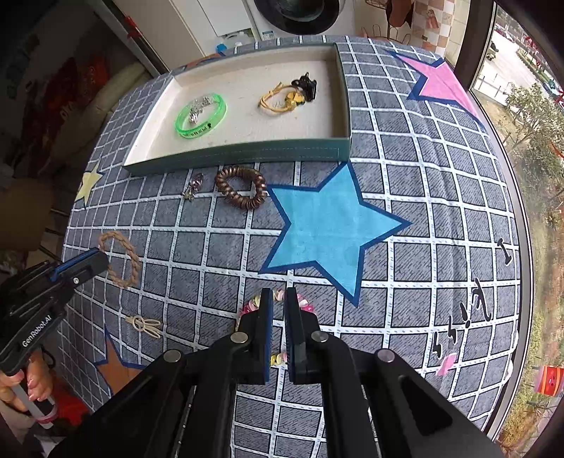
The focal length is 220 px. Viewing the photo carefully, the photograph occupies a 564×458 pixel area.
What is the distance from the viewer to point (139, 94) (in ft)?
1.191

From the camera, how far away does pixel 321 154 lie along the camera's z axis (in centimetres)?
19.1

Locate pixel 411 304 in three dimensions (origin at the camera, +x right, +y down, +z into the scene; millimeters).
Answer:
(115, 54, 153)

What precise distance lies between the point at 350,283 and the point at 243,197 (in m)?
0.125

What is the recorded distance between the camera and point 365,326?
160 millimetres

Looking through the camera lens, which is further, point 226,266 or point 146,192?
point 146,192

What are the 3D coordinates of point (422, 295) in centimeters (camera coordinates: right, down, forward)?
(12.6, 4.7, 15.2)

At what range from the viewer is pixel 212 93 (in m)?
0.247

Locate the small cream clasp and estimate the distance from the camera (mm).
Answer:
(142, 325), 205 mm

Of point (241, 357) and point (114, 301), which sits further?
point (114, 301)

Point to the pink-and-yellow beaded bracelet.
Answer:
(303, 304)

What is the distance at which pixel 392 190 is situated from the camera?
0.590 feet

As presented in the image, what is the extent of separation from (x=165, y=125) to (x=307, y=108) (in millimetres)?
226

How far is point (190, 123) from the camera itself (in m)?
0.261

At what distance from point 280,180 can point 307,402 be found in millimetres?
212

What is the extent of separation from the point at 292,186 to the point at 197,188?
0.106m

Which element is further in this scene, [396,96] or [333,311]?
[396,96]

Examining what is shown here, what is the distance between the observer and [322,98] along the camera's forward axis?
22.0 cm

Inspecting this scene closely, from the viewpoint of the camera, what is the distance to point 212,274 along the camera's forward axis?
7.93 inches
